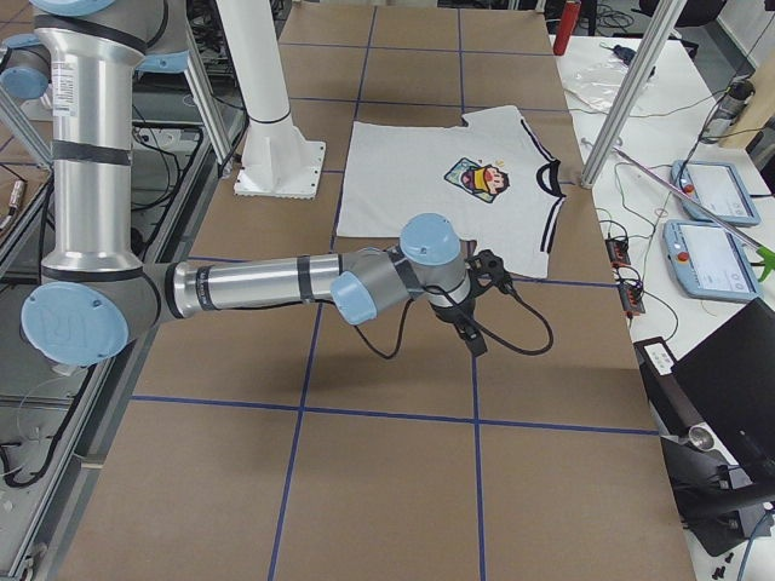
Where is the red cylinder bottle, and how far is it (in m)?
(569, 18), 1.970 m
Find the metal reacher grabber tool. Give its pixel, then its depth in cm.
(693, 201), 148.5 cm
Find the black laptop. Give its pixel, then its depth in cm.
(718, 396), 90.3 cm
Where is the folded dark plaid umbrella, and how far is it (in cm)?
(619, 51), 207.7 cm
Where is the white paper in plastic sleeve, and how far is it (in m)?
(598, 79), 1.975 m
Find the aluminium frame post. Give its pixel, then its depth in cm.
(662, 21), 101.6 cm
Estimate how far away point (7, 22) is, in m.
2.100
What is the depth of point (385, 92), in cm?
176.2
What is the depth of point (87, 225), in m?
0.565
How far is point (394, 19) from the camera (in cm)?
207.9
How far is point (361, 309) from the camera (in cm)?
62.3
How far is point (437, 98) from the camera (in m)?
1.726
